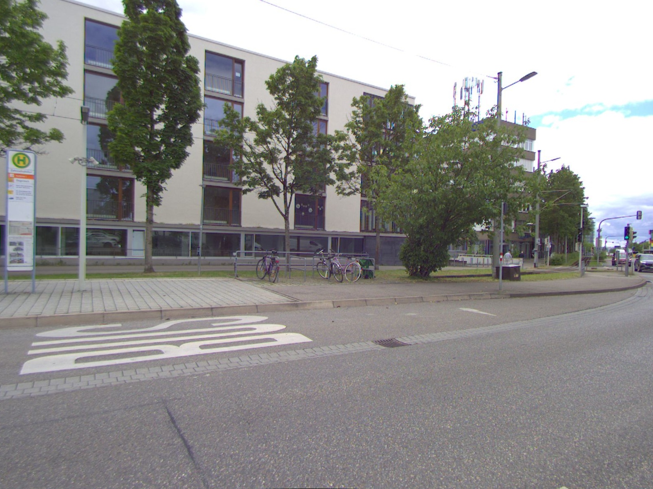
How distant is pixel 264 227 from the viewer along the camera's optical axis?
2576cm

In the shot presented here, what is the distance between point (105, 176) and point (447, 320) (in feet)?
74.1

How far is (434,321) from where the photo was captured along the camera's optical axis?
838 centimetres

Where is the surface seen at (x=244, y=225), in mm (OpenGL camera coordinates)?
(-5156, 1144, -25075)

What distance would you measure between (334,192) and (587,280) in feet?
55.7

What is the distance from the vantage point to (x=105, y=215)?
72.9ft

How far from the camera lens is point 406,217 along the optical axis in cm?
1383

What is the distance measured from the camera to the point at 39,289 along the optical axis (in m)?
9.00

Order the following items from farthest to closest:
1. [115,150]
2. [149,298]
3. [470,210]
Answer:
[115,150] → [470,210] → [149,298]

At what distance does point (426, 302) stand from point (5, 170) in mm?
10310

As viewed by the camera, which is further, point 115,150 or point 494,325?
point 115,150

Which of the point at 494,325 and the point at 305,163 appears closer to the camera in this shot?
the point at 494,325

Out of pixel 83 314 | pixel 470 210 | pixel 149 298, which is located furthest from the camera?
pixel 470 210

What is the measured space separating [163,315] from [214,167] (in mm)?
21694

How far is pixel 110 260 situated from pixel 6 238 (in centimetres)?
1325

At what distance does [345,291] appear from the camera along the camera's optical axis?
11.0 metres

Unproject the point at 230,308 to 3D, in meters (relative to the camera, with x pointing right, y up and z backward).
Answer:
(-2.02, -1.29, -8.42)

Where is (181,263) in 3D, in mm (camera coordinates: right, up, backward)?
(-7871, -1001, -21524)

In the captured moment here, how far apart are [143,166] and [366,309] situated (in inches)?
473

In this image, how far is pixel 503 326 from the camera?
8.19 m

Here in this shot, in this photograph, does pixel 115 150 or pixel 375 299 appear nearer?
pixel 375 299

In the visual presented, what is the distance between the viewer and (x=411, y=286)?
12.7 m

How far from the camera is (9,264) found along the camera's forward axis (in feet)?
28.7
